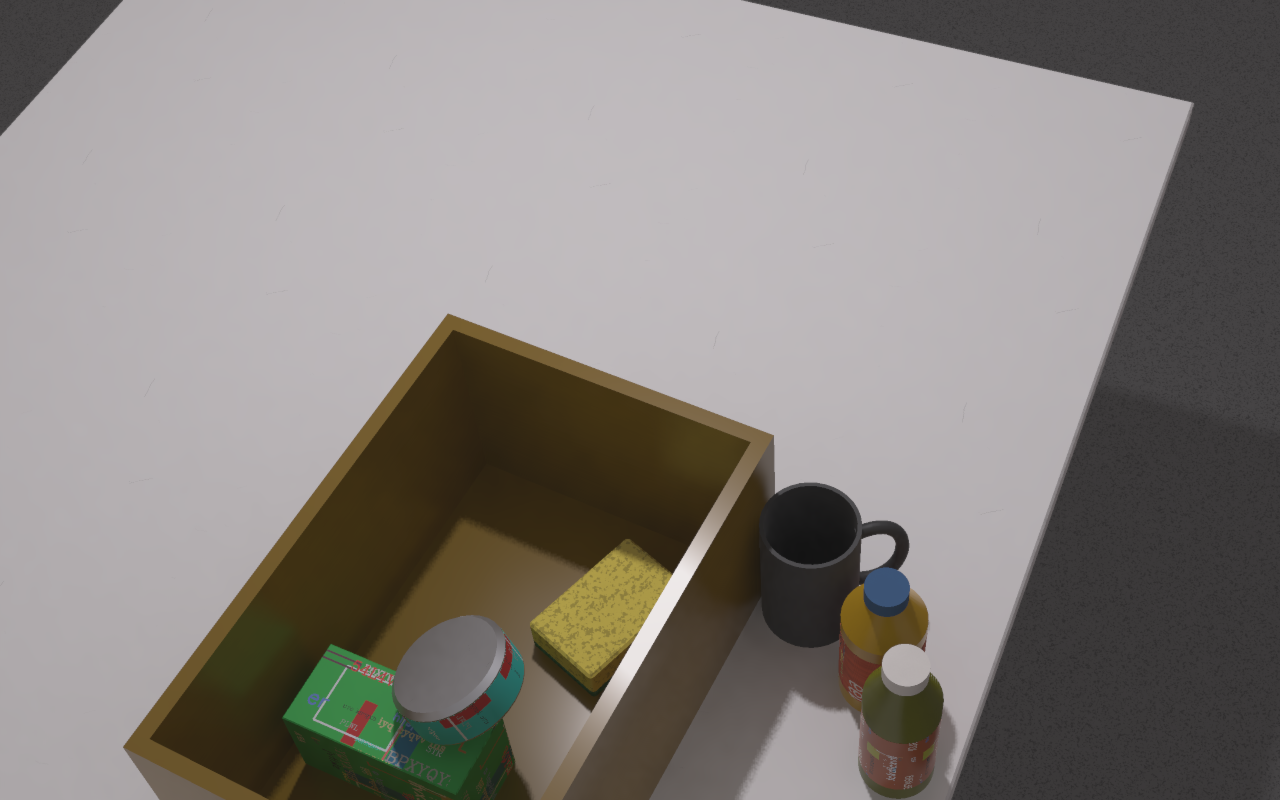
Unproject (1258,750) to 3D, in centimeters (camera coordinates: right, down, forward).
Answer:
(66.5, 37.7, 185.1)

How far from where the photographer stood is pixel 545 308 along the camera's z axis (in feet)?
4.811

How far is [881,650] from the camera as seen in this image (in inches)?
44.97

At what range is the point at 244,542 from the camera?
1343mm

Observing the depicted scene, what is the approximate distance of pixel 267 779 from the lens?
1214mm

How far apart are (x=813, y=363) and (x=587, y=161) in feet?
1.022

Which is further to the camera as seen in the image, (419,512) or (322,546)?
(419,512)

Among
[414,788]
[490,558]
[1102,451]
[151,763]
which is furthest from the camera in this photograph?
[1102,451]

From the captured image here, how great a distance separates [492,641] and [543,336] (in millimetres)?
389

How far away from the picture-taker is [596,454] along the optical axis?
1.271 m

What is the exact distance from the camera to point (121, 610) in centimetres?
131.3

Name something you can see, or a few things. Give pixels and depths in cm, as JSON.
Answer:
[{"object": "sponge", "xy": [601, 616], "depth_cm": 124.1}, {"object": "box", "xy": [381, 742], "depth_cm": 114.8}]

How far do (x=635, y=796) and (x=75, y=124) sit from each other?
2.966 ft

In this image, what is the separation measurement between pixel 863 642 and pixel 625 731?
0.177 m

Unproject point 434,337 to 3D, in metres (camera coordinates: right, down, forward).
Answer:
(-0.147, -0.045, 1.233)

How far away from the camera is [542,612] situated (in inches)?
49.13

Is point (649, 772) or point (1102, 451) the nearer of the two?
point (649, 772)

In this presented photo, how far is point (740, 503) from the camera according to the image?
3.744 feet
